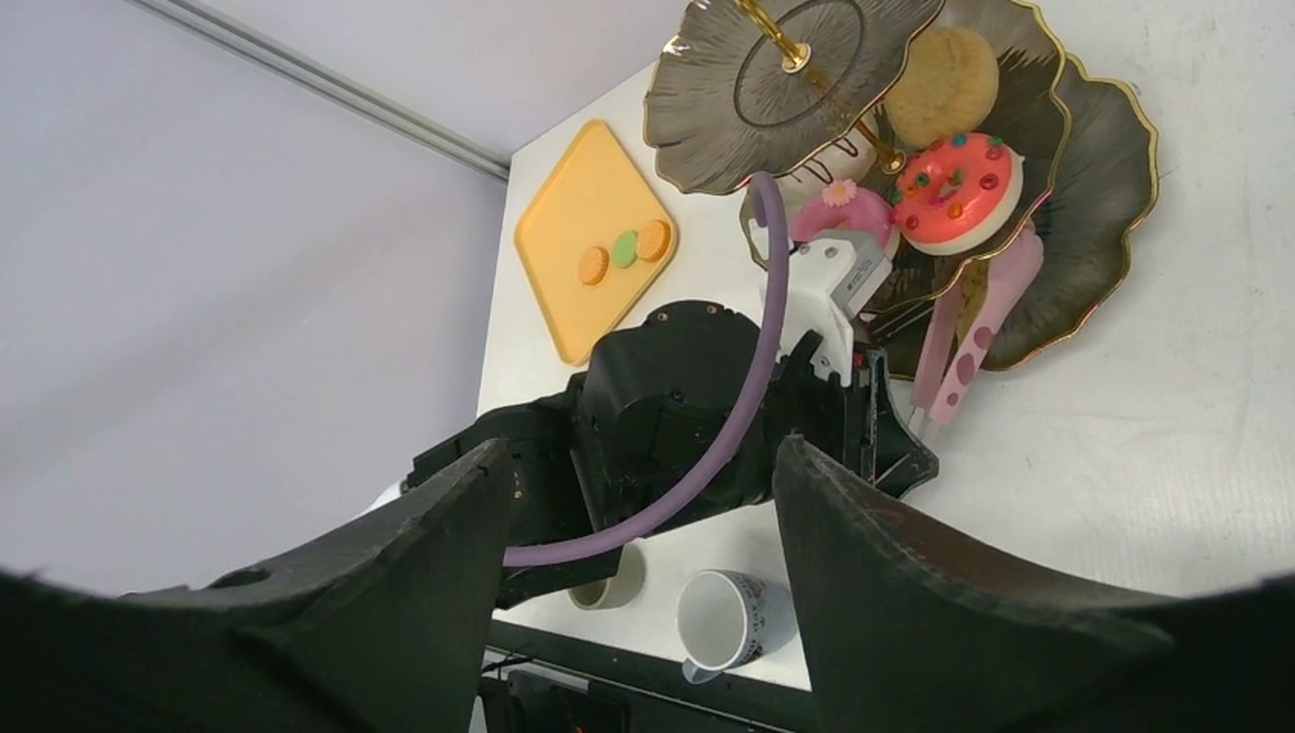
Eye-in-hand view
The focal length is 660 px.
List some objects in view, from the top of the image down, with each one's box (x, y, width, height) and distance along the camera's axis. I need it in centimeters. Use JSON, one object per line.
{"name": "yellow tray", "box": [515, 121, 163, 244], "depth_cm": 84.2}
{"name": "red donut", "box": [892, 133, 131, 122], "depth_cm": 34.3}
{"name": "white mug", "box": [677, 570, 119, 114], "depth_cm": 47.4}

